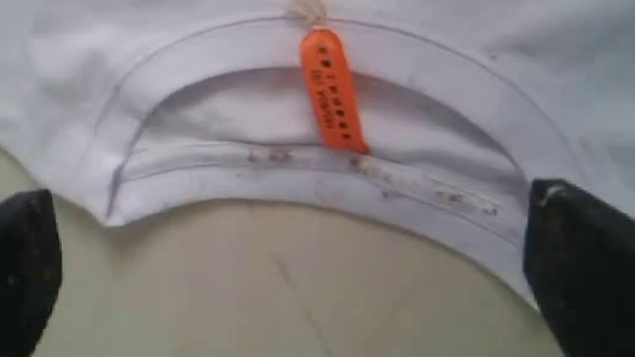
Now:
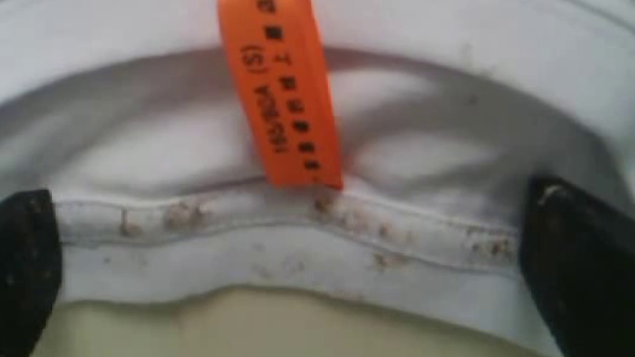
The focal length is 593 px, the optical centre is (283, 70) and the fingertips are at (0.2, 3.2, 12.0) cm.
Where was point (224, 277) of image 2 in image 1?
[300, 196]
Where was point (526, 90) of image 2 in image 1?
[444, 102]
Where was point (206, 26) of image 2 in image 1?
[291, 56]
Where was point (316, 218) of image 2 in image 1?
[351, 168]
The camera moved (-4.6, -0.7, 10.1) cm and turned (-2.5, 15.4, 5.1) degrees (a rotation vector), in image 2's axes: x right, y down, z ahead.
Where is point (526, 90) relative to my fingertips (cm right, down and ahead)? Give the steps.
In image 1: (444, 102)
Lens distortion: small
With the camera's turn undone = (444, 102) rotated by (2.5, -15.4, -5.1) degrees = (282, 68)
Parallax in x = 282 - 526 = -244 px
Pixels from centre = 282 - 283 = -1 px
Depth = (focal length × move right - pixels from centre × move ahead) / parallax = (593 × (-4.6) - (-1) × 10.1) / (-244) = (-2727.8 - (-10.1)) / (-244) = -2717.7 / (-244) = 11.1 cm
Right of the camera = (x - centre x) × depth / focal length = (526 - 283) × 11.1 / 593 = 4.5 cm
Down from the camera = (y - centre y) × depth / focal length = (90 - 70) × 11.1 / 593 = 0.4 cm
From the fingertips = (right, down, depth) - fingertips = (4.5, 0.4, 11.1) - (0.2, 3.2, 12.0) = (4.3, -2.8, -0.9) cm
Would the fingertips close on that exact spot? no
